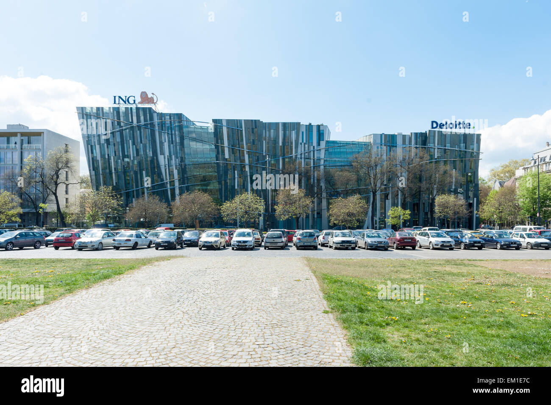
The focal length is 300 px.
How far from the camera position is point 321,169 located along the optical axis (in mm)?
63438

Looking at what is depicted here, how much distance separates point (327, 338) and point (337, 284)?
4.89 meters

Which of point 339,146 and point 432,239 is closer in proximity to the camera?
point 432,239

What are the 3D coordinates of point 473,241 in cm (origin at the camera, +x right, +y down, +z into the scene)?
(1909, 376, 2897)

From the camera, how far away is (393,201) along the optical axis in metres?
64.6

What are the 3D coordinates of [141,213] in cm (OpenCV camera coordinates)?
(-2369, 195, 5316)

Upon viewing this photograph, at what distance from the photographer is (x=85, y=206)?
52.1 meters

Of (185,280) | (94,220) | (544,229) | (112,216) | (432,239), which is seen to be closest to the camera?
(185,280)

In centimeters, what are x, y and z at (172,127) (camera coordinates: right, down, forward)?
(-2186, -1598, 6356)

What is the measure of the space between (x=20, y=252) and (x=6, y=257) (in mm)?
4064

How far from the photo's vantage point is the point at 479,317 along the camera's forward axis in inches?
249

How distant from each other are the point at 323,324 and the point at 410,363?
2.15 metres

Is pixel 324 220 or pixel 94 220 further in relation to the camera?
pixel 324 220

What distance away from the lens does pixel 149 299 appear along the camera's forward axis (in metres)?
8.02

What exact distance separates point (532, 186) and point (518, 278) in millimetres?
58107

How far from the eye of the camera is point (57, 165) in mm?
56219

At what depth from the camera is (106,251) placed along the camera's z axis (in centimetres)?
2422

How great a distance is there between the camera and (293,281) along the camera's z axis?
1083cm

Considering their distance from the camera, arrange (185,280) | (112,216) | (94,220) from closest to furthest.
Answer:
(185,280) < (94,220) < (112,216)

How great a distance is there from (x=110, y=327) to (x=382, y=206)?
6416cm

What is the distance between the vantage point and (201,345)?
4867 millimetres

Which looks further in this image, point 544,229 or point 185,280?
point 544,229

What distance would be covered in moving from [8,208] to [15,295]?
5298 centimetres
